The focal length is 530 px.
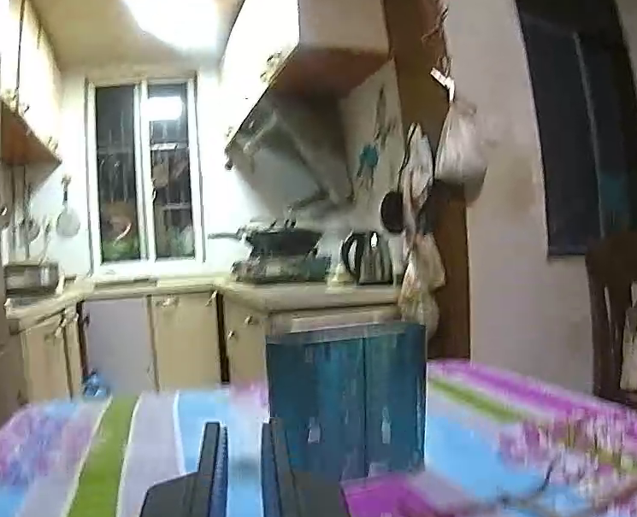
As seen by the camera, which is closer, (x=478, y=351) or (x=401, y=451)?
(x=401, y=451)

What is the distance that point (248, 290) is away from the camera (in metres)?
2.099

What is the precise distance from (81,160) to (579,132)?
9.680 ft

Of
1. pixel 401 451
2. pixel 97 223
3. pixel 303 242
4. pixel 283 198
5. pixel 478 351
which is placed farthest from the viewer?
pixel 97 223

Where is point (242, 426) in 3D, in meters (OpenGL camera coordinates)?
(-0.095, -0.214, -0.640)

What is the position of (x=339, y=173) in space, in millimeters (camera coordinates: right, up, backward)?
(98, 387, -2392)

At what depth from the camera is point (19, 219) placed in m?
3.014

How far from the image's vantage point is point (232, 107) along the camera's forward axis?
9.874ft

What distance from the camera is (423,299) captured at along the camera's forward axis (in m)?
1.610

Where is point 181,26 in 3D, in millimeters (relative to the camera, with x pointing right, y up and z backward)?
(-774, 1414, -2874)

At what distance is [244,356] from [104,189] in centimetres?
189.2

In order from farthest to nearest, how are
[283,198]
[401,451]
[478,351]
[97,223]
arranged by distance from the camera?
[97,223] → [283,198] → [478,351] → [401,451]

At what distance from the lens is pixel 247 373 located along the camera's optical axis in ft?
6.899

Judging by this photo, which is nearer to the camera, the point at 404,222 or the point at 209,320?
the point at 404,222

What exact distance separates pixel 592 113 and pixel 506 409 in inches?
68.87

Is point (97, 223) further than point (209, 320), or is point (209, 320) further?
point (97, 223)

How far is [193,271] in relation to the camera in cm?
347.1

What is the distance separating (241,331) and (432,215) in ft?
3.180

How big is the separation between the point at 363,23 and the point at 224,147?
6.031 ft

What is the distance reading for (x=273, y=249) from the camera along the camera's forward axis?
7.713ft

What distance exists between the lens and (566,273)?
1.716m

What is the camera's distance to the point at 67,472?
47.4 cm

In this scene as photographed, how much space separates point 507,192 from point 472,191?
148 mm
